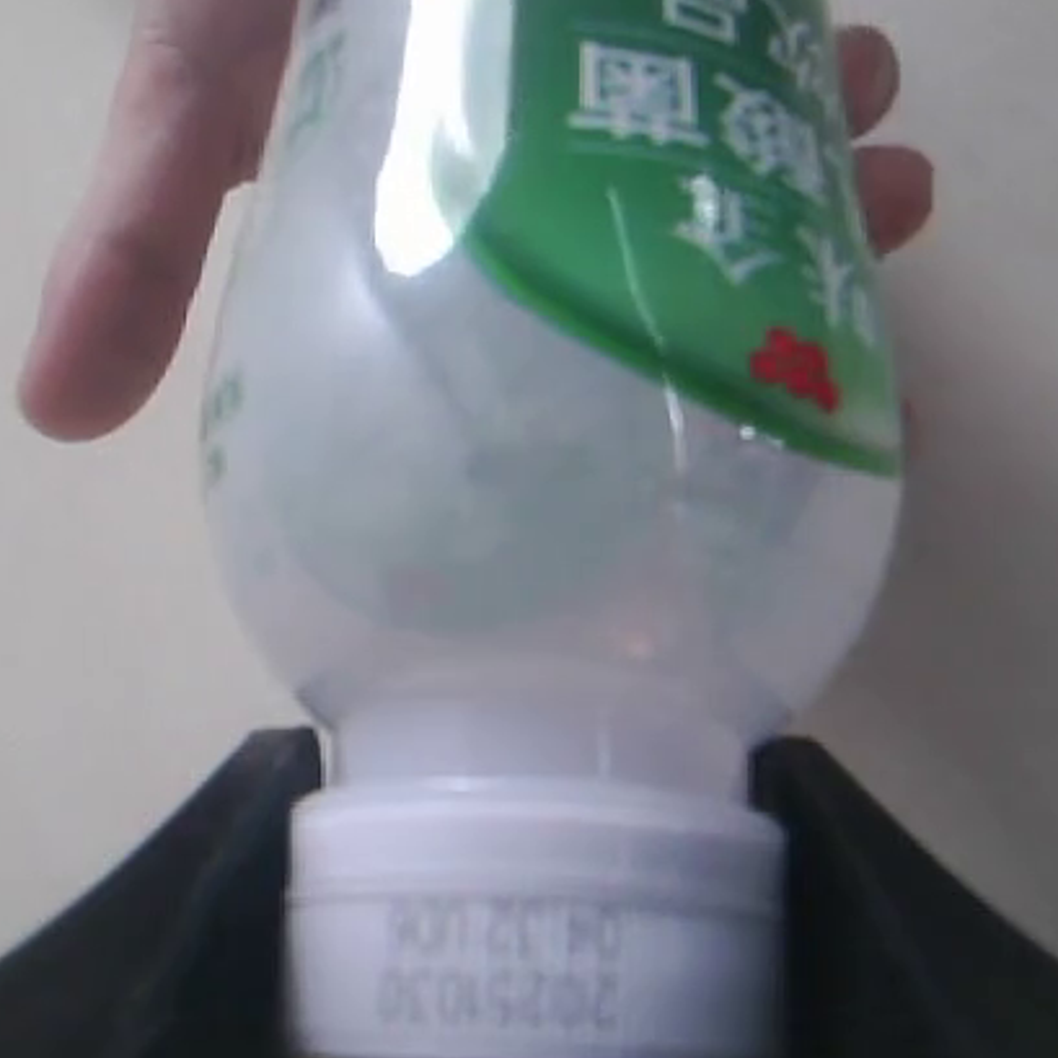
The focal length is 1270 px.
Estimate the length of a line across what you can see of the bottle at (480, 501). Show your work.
Real size ≈ 5.6 cm
Opposite edges: (208, 501), (896, 501)
Size in the image = 896 - 208 = 688 px
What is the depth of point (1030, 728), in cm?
20.9
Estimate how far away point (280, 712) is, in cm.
26.2
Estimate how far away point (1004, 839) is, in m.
0.205
